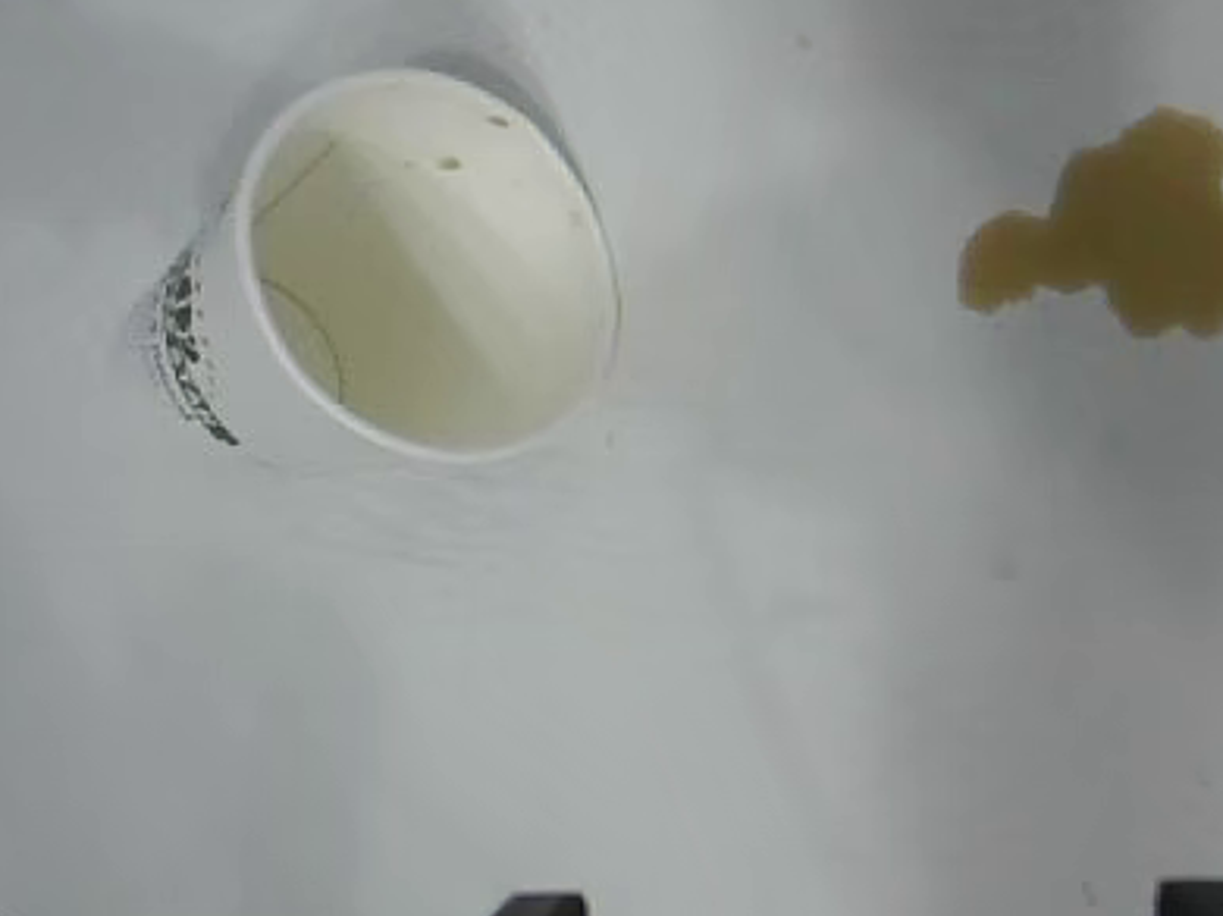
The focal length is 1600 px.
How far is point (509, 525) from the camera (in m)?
0.389
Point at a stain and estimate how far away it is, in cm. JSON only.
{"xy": [1136, 224], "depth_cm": 29.6}
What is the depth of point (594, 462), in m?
0.372
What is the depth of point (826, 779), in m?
0.349
